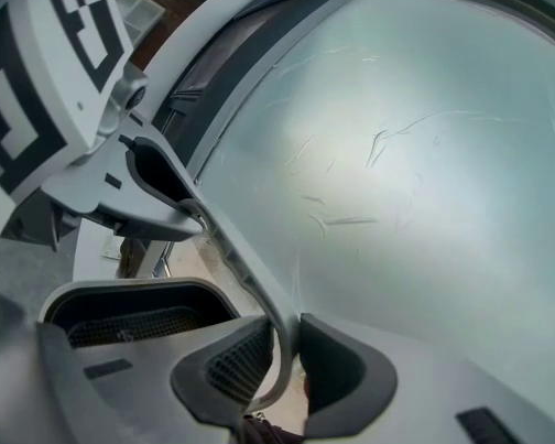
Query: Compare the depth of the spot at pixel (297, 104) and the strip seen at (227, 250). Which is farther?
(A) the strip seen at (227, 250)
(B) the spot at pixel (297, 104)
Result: B
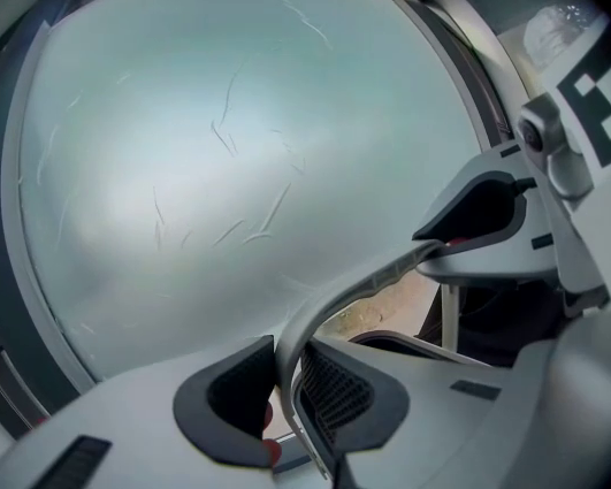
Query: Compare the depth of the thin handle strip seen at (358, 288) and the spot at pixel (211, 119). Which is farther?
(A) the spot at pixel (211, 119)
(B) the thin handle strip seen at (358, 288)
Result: A
